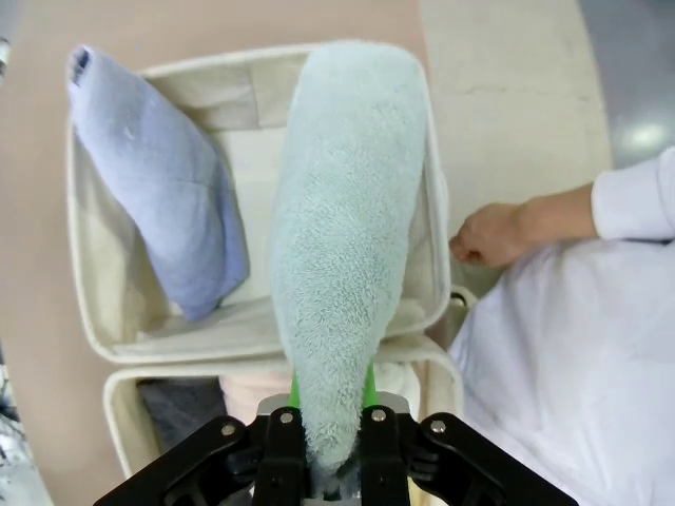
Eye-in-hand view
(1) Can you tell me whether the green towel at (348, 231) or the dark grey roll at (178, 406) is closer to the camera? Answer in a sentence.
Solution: In the comparison between the green towel at (348, 231) and the dark grey roll at (178, 406), the closer to the camera is the green towel.
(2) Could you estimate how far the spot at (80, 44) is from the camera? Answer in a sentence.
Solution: The estimated depth of the spot at (80, 44) from the camera is 361 mm.
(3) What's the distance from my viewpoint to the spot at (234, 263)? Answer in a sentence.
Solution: The distance from the camera to the spot at (234, 263) comes out to 351 mm.
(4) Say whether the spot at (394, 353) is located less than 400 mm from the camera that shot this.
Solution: yes
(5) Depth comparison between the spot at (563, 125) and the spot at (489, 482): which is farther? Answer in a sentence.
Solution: Depth comparison of the spot at (563, 125) and the spot at (489, 482): the farther is the spot at (563, 125).
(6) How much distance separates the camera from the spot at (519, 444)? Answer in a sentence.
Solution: The camera sees the spot at (519, 444) at a depth of 309 mm.
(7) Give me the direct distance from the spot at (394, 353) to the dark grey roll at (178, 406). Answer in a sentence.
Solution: The direct distance between the spot at (394, 353) and the dark grey roll at (178, 406) works out to 194 mm.
